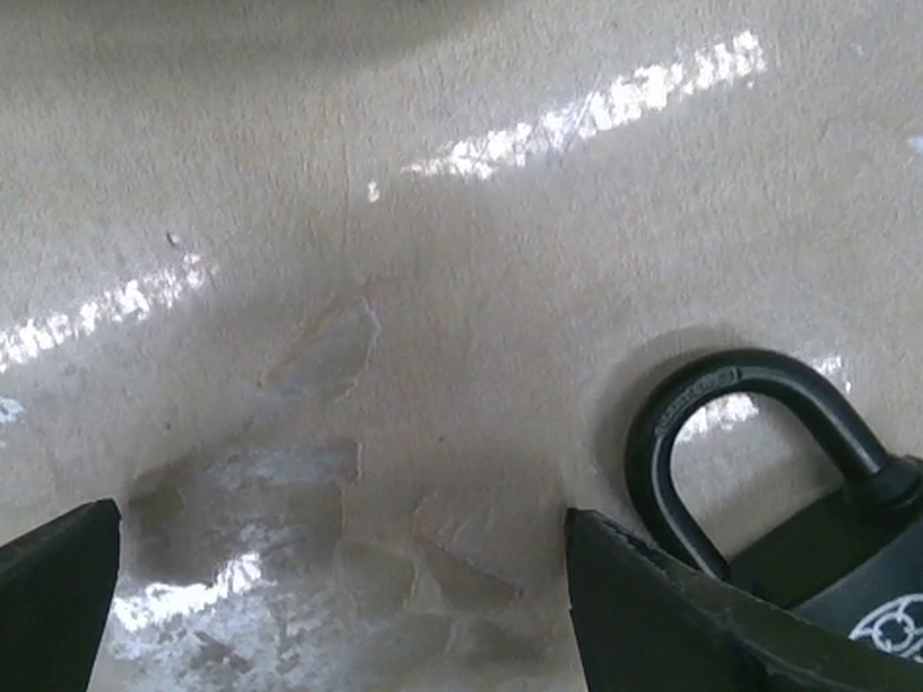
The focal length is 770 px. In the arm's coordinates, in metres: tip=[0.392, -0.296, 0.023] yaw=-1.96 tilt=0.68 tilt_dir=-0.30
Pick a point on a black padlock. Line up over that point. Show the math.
Black padlock: at (884, 561)
Going straight down, the gripper lands at: (342, 511)
Error right in the picture ≈ 0.094 m
Error up in the picture ≈ 0.001 m
Picture right, in the arm's axes = (cos(yaw), sin(yaw)) = (cos(-1.96), sin(-1.96)) = (-0.379, -0.925)
Picture up, in the arm's axes = (-sin(yaw), cos(yaw)) = (0.925, -0.379)
Move = error right × picture right + error up × picture up = 0.094 × (-0.379, -0.925) + 0.001 × (0.925, -0.379) = (-0.035, -0.087) m
New position = tip + move = (0.392, -0.296) + (-0.035, -0.087) = (0.357, -0.383) m
Distance to move = √((-0.035)² + (-0.087)²) = 0.094 m
Lined up to begin with (within 0.02 m)? 0.094 ≥ 0.02, so no
